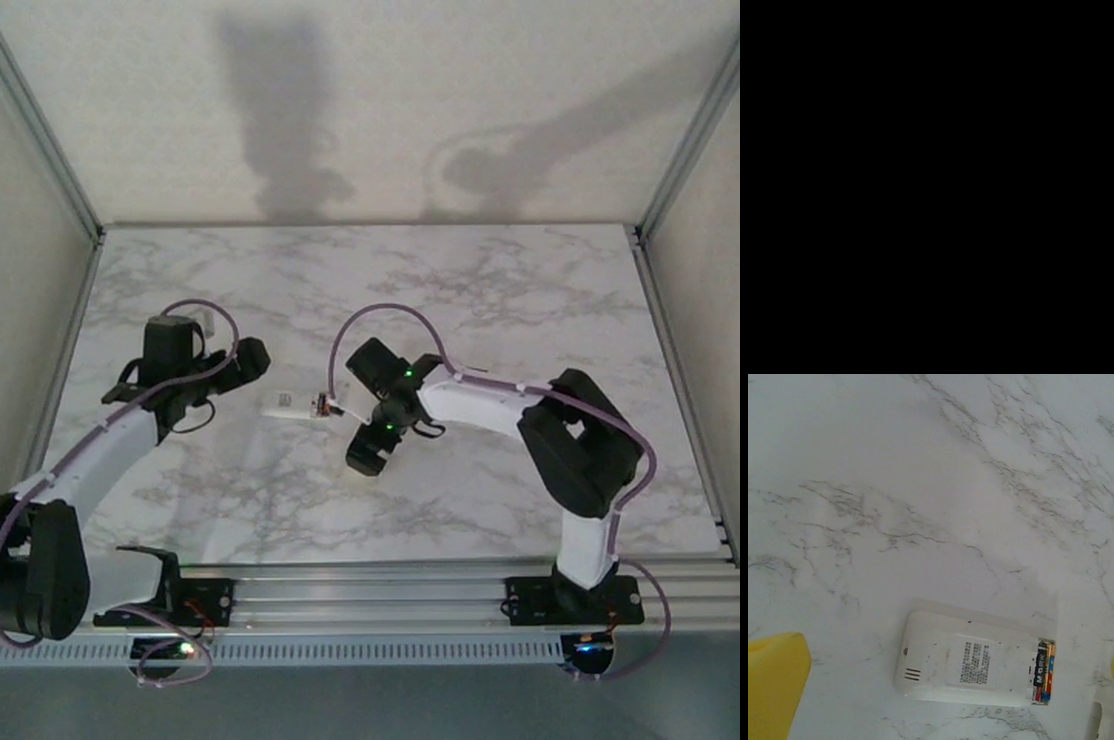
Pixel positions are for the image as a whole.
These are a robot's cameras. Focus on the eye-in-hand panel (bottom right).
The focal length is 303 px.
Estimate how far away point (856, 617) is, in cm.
18.5
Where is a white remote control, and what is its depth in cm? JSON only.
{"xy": [971, 661], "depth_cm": 19.8}
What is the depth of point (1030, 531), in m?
0.263
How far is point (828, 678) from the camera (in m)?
0.173
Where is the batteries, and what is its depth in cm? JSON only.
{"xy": [1045, 671], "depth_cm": 23.4}
